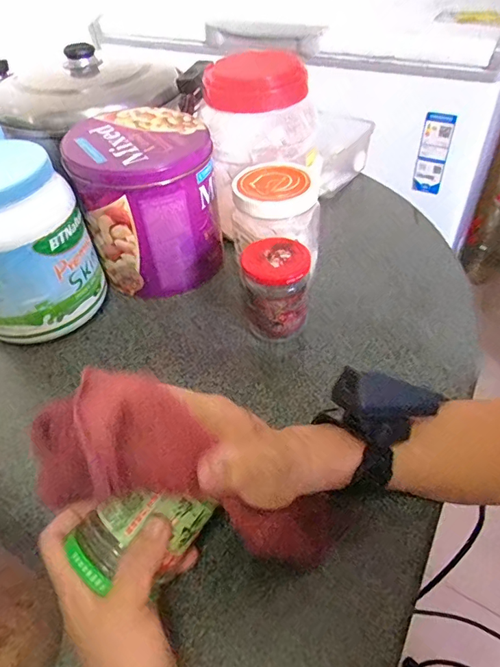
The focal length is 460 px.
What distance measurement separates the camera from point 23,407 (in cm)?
44.0

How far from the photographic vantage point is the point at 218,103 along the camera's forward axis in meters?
0.499

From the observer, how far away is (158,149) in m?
0.451

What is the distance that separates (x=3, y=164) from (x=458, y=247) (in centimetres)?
135.2

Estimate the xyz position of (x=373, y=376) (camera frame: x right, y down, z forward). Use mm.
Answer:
(81, 28, 301)

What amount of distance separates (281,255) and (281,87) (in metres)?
0.198

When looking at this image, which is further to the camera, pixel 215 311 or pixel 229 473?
pixel 215 311

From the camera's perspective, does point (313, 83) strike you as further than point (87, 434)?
Yes

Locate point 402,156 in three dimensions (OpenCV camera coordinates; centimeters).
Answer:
(37.3, -43.4, 112.3)

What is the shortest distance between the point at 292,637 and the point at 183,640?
0.071 meters

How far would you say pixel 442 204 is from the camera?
1.261 meters

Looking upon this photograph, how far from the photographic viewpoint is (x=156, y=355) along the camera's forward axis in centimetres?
47.9

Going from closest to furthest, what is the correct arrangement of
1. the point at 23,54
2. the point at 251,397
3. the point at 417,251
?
the point at 251,397 → the point at 417,251 → the point at 23,54

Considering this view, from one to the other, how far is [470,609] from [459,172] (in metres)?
1.001

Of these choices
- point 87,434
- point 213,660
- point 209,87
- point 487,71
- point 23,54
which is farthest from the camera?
point 23,54

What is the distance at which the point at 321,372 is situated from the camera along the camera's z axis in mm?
443

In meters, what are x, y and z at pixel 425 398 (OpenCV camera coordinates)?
(0.118, 0.043, 0.307)

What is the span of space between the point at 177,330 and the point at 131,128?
0.715 ft

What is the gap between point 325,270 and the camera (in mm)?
553

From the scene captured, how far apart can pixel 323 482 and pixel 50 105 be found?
553 mm

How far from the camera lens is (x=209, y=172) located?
0.480 meters

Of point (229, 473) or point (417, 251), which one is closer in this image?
point (229, 473)

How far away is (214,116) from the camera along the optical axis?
1.680 ft
